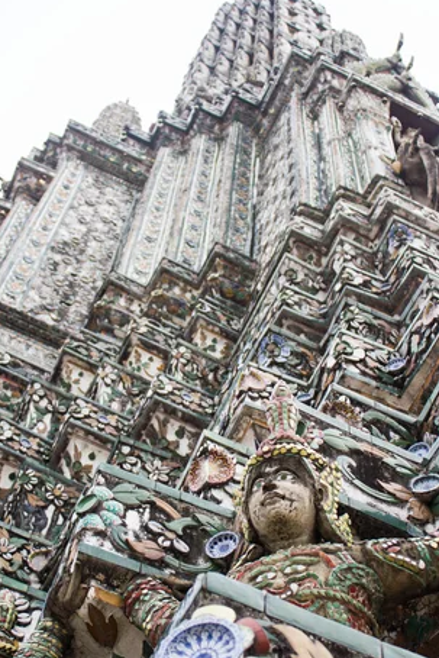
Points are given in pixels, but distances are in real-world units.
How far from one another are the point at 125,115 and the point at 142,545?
68.4 feet

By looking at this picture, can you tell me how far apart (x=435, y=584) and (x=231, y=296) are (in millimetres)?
7377

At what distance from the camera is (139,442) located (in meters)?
6.98

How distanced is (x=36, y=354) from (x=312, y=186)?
142 inches

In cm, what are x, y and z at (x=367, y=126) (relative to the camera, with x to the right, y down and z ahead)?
(178, -243, 1174)

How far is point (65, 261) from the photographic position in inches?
526

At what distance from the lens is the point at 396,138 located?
12.1m

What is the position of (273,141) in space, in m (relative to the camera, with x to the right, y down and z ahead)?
(0.82, -2.85, 14.82)

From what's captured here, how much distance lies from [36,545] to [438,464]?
8.39ft

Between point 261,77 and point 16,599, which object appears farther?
point 261,77

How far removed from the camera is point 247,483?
12.1ft

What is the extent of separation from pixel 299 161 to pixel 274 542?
8723 mm

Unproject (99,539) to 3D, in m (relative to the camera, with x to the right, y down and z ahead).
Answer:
(-0.45, 0.79, 3.60)

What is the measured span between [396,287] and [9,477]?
3.12 m

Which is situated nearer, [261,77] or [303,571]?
[303,571]

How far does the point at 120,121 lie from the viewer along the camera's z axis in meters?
22.9

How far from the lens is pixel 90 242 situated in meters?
14.3

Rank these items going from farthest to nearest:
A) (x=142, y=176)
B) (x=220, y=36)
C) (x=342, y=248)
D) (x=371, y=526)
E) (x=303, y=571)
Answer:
1. (x=220, y=36)
2. (x=142, y=176)
3. (x=342, y=248)
4. (x=371, y=526)
5. (x=303, y=571)

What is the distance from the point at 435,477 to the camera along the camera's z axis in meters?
4.21

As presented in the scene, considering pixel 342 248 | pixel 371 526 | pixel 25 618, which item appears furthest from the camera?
pixel 342 248

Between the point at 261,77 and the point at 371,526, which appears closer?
the point at 371,526

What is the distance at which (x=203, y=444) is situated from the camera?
15.3 feet

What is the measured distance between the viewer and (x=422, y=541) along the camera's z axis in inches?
133
